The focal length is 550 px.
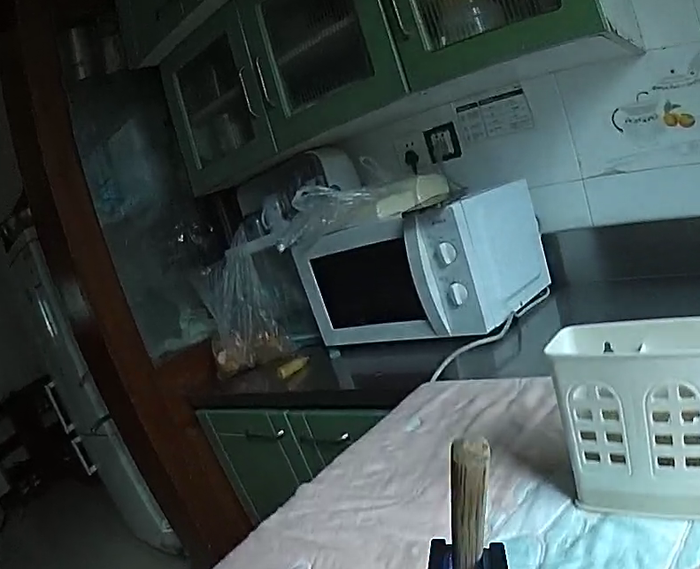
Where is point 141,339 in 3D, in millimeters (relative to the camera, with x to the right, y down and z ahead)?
(-533, 112, 1315)

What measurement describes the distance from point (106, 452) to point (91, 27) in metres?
1.53

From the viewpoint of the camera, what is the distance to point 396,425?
0.69m

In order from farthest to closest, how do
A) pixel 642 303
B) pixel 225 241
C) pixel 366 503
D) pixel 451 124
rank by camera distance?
pixel 225 241, pixel 451 124, pixel 642 303, pixel 366 503

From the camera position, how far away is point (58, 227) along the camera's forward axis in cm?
123.0

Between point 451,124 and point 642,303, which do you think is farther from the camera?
point 451,124

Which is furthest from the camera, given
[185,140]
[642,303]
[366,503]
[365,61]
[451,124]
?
[185,140]

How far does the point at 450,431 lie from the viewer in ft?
2.02

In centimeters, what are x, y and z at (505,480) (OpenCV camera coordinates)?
(14.7, 18.5, 47.8)

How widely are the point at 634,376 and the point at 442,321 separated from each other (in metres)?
0.65

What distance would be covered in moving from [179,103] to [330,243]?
0.66 meters

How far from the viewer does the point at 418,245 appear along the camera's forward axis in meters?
0.96

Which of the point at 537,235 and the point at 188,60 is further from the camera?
the point at 188,60

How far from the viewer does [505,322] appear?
981mm

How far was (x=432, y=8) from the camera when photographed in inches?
36.83

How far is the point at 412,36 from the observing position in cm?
90.2

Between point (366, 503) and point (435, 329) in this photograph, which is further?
point (435, 329)

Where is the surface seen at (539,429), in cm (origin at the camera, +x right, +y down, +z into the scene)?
(20.4, 15.4, 54.9)

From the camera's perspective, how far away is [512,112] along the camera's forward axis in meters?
1.15

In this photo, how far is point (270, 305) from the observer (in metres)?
1.37

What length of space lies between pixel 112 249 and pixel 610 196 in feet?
3.97

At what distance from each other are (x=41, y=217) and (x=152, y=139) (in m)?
0.38

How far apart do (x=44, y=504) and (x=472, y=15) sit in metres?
3.90
